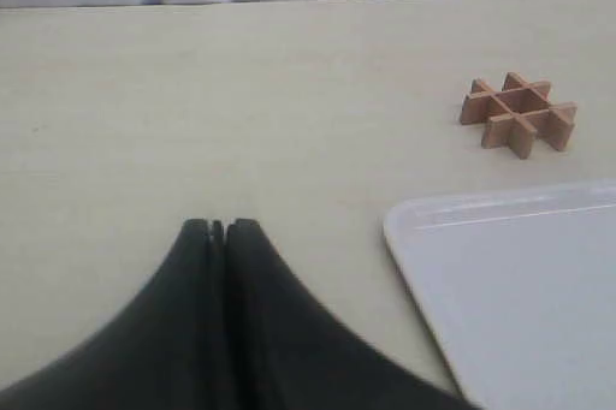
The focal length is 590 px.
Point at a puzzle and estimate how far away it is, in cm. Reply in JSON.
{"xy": [517, 116], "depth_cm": 43.8}
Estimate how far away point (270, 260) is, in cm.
9.9
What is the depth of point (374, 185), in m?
0.410
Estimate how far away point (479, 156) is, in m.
0.438
